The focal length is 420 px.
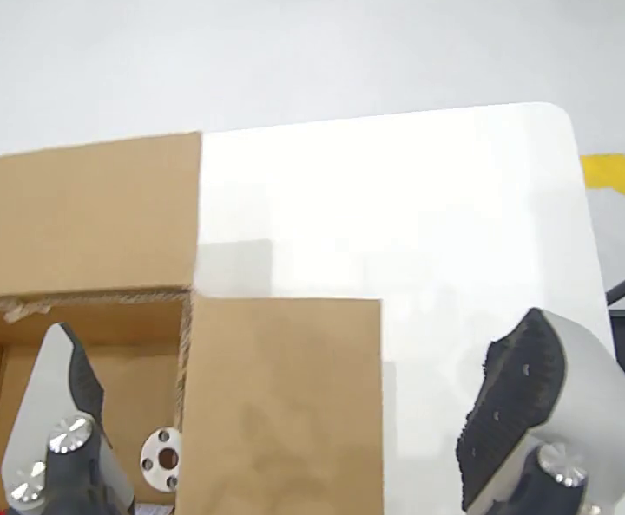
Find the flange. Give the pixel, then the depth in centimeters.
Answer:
[161,459], 36.0 centimeters

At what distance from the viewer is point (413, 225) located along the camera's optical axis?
0.438 metres

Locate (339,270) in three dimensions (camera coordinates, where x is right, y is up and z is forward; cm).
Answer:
(2.8, -1.4, 43.3)

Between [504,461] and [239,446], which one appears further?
[239,446]

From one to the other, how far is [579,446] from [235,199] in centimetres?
44.7

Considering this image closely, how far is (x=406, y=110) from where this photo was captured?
49.91 inches

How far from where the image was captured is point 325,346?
24.7 centimetres

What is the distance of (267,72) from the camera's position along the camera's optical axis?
1396 mm

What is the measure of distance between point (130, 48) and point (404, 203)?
1507mm

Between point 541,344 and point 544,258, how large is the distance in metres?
0.368

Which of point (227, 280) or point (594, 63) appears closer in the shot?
point (227, 280)

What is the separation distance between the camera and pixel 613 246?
103.0 cm

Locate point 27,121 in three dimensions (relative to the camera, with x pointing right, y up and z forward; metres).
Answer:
(-1.030, 0.494, 1.483)

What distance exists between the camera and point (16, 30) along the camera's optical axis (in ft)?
5.601

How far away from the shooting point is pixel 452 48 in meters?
1.328

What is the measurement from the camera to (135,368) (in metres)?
0.417

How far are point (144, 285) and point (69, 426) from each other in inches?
7.83

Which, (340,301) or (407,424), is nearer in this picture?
(340,301)
